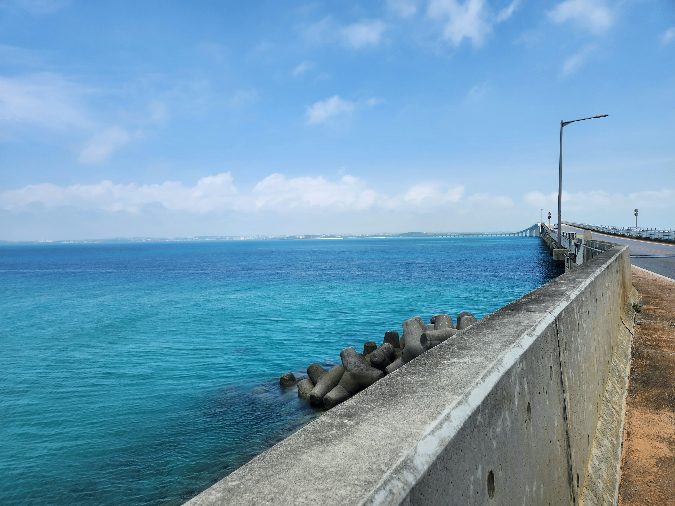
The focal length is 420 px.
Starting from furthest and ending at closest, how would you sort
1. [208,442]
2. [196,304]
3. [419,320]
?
[196,304]
[419,320]
[208,442]

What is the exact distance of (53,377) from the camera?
13547 millimetres

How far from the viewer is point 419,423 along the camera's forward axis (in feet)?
5.43

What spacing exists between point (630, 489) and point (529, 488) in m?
1.79

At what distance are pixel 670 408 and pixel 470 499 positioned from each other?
13.6ft

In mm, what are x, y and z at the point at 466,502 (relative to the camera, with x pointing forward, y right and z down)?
(1589, 491, 950)

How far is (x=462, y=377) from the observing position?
2.09m

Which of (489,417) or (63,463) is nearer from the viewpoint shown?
(489,417)

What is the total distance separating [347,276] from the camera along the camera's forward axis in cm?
4209

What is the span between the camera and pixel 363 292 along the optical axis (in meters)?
28.7

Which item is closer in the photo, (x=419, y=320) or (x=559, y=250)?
(x=419, y=320)

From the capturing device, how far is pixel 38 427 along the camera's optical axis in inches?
381

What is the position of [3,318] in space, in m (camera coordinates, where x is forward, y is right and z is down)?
(25.42, -20.29, 3.98)

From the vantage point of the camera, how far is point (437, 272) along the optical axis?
4231 centimetres

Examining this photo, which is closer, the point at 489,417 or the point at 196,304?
the point at 489,417

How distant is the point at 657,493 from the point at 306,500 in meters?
3.24

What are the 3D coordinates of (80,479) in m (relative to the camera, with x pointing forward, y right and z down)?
(7.23, -4.45, 3.93)

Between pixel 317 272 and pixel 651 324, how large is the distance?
40527 millimetres

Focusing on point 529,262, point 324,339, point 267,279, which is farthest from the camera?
point 529,262

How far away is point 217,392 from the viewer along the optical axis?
10.9 metres

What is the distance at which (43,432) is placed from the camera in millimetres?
9391

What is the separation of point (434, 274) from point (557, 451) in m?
39.1

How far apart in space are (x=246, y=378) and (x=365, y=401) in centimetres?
1074
